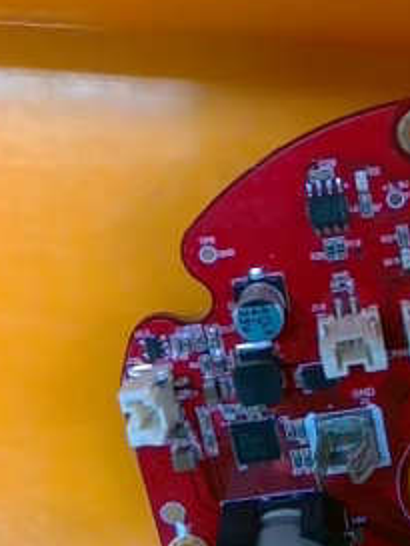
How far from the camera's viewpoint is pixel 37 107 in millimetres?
110

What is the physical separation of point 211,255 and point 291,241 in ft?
0.035

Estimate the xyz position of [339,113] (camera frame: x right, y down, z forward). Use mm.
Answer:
(18, -22, 106)

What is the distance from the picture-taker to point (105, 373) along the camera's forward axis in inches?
4.60

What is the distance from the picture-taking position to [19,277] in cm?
11.5

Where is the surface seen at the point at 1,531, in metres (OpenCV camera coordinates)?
(-0.030, 0.038, 0.123)

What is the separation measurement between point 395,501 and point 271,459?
19mm

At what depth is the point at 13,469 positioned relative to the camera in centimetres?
12.1

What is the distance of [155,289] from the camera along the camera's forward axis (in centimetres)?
11.4

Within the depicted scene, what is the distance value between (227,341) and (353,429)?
0.021 meters

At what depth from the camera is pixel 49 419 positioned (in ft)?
0.390

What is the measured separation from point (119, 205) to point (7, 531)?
0.051 m

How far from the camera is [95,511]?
0.396 ft

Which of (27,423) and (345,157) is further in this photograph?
(27,423)

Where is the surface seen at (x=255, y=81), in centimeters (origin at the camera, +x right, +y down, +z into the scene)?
(0.7, -2.6, 10.6)

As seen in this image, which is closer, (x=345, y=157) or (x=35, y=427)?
(x=345, y=157)

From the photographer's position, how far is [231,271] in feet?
0.340

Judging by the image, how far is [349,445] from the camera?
0.109m

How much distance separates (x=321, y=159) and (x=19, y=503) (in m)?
0.068

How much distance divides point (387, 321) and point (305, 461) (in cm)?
2.3
